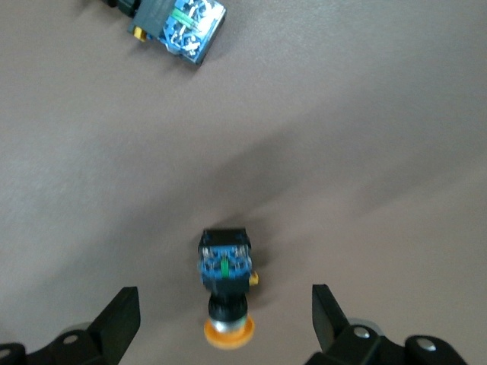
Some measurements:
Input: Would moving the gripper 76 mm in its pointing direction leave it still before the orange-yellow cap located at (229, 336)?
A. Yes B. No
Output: B
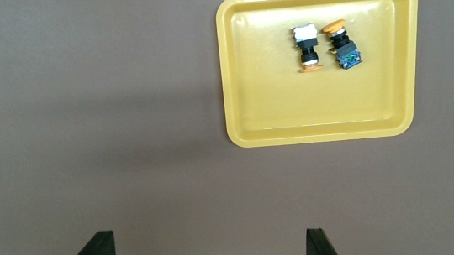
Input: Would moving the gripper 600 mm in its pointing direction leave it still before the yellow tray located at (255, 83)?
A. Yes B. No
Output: B
